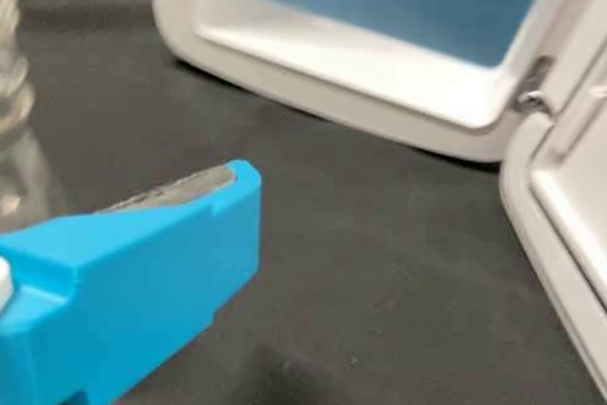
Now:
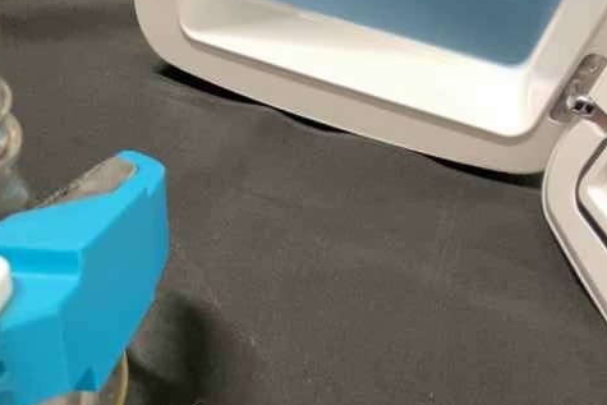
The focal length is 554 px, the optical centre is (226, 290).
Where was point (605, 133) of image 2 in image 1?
[551, 123]
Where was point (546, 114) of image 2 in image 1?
[507, 108]
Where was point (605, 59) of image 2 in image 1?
[555, 59]
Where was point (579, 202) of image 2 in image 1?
[526, 182]
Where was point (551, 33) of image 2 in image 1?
[520, 38]
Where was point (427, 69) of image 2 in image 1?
[409, 68]
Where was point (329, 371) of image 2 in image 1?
[298, 310]
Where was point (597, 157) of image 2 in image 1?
[543, 144]
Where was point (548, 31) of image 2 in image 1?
[518, 36]
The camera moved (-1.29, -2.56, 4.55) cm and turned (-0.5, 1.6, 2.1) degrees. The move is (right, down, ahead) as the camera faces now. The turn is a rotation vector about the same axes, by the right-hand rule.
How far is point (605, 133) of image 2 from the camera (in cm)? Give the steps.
Match in image 1: (551, 123)
Lens distortion: small
Corrected for the turn = (551, 123) rotated by (0.5, -1.6, -2.1) degrees = (525, 109)
Disparity in x = 525 - 605 = -80 px
Pixels from centre = 525 - 226 = 299 px
Depth = (focal length * move right - pixels from centre * move ahead) / disparity = (554 * (-1.29) - 299 * 4.55) / (-80) = (-714.66 - 1360.45) / (-80) = -2075.11 / (-80) = 25.9 cm
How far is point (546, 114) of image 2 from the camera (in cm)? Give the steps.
Match in image 1: (507, 108)
Lens distortion: small
Corrected for the turn = (507, 108) rotated by (0.5, -1.6, -2.1) degrees = (482, 95)
Disparity in x = 482 - 546 = -64 px
Pixels from centre = 482 - 226 = 256 px
Depth = (focal length * move right - pixels from centre * move ahead) / disparity = (554 * (-1.29) - 256 * 4.55) / (-64) = (-714.66 - 1164.8) / (-64) = -1879.46 / (-64) = 29.4 cm
